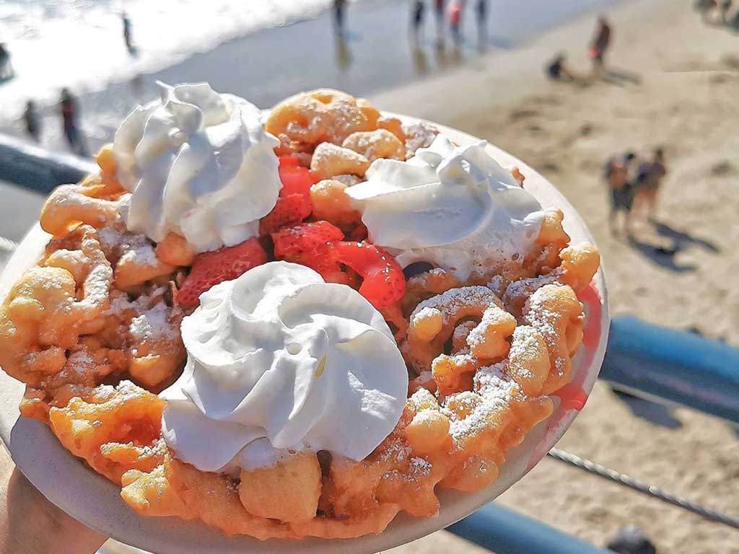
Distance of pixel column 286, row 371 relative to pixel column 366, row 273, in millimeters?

55

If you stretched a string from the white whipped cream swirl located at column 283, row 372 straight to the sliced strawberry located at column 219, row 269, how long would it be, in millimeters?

57

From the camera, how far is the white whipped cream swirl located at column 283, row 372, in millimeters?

341

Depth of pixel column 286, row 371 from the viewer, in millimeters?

341

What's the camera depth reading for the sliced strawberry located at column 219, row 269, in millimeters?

383

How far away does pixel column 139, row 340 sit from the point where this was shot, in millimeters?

364

